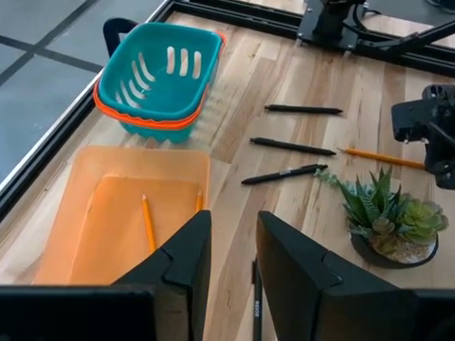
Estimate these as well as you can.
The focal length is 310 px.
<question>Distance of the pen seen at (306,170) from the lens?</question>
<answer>49.1 cm</answer>
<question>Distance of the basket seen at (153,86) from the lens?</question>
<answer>59.6 cm</answer>
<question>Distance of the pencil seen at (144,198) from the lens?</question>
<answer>45.8 cm</answer>
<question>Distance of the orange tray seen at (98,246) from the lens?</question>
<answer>42.0 cm</answer>
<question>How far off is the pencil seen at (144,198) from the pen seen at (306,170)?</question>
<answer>25.8 cm</answer>
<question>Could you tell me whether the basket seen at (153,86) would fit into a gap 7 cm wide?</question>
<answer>No</answer>
